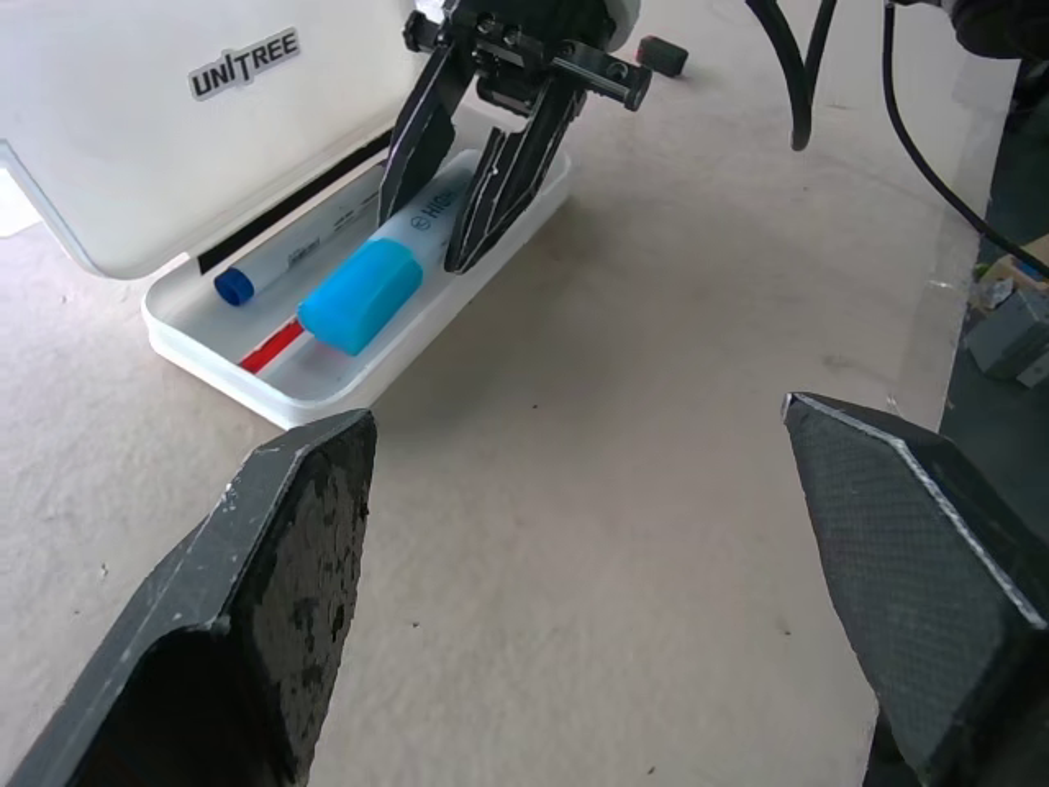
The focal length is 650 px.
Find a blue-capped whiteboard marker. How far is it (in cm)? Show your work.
Pixel: (358, 299)
Opposite edges: (380, 228), (426, 275)
Span in pixels = sqrt((426 - 380)^2 + (275 - 228)^2) = 66 px
Real span ≈ 2.4 cm
Distance from the camera = focal length * real span / span in pixels = 650 * 2.4 / 66 = 23.6 cm
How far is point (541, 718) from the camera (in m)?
0.166
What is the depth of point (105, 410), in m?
0.210
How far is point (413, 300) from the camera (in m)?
0.244
